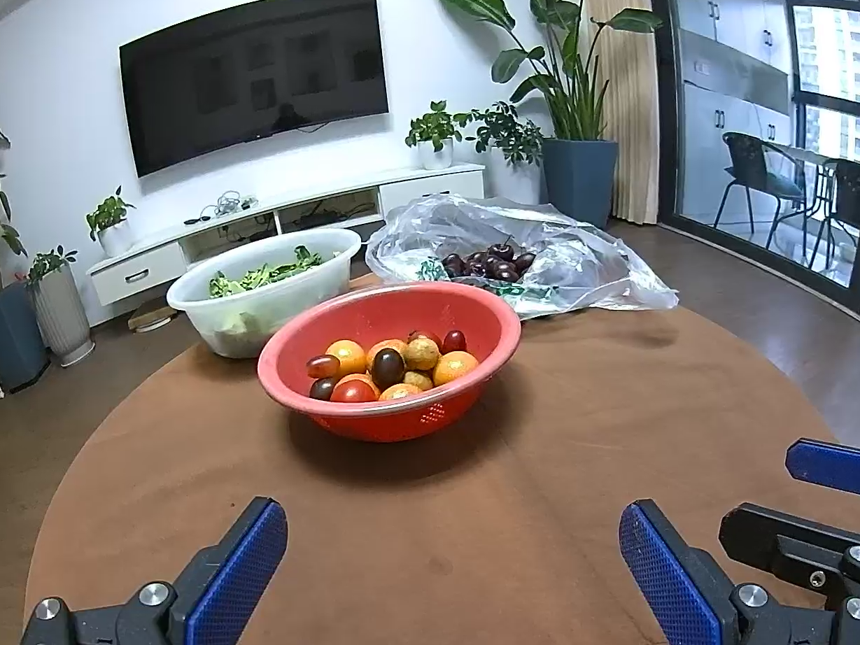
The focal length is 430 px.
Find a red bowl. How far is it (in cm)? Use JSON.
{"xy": [385, 312], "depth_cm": 39.9}
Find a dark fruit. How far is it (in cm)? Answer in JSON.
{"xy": [389, 369], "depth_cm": 31.2}
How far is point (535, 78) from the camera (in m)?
1.881
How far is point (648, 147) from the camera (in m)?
2.167
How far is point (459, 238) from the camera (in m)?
0.486
